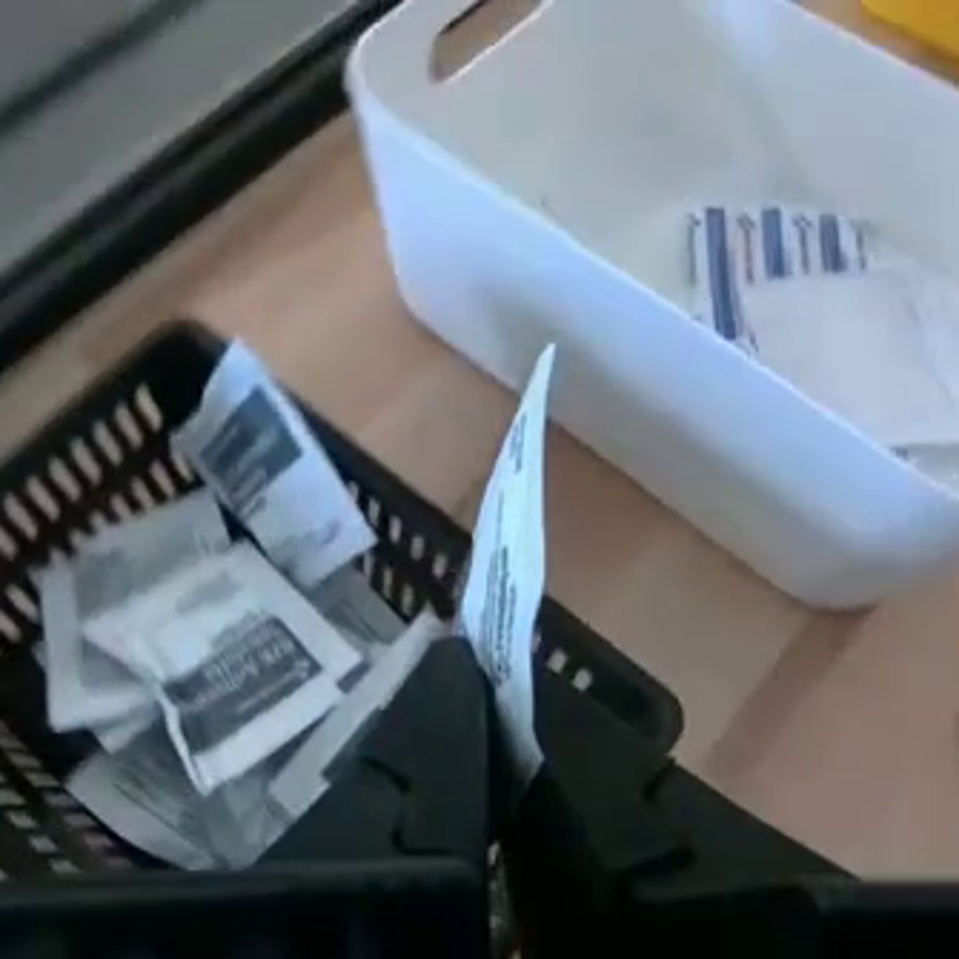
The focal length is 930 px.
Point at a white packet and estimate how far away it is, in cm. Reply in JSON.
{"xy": [247, 445], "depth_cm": 22.8}
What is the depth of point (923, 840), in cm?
22.6
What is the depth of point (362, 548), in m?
0.217
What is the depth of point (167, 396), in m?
0.237
